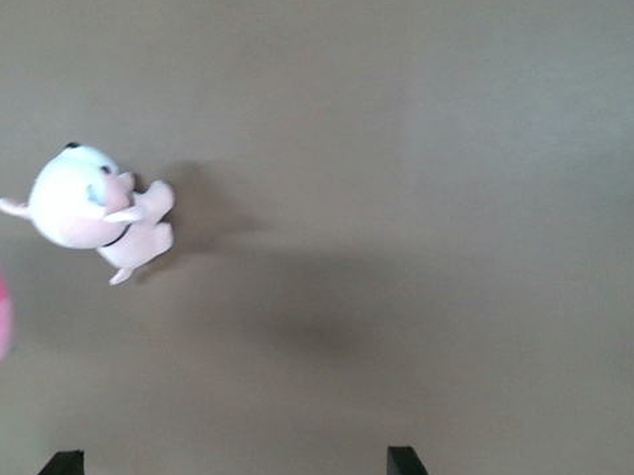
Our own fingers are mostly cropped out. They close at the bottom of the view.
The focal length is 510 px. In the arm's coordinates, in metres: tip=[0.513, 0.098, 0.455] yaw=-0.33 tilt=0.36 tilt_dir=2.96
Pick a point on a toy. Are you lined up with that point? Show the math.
Toy: pixel (84, 205)
Where the gripper would land: (396, 259)
Error right in the image ≈ -0.301 m
Error up in the image ≈ 0.066 m
Image right, in the arm's axes = (cos(yaw), sin(yaw)) = (cos(-0.33), sin(-0.33)) = (0.946, -0.324)
Image up, in the arm's axes = (-sin(yaw), cos(yaw)) = (0.324, 0.946)
Move = error right * image right + error up * image up = -0.301 * (0.946, -0.324) + 0.066 * (0.324, 0.946) = (-0.263, 0.160) m
Goal = tip + move = (0.513, 0.098) + (-0.263, 0.160) = (0.250, 0.258) m
Distance to move = sqrt((-0.263)^2 + 0.160^2) = 0.308 m
Lined up (within 0.02 m)? 0.308 >= 0.02, so no
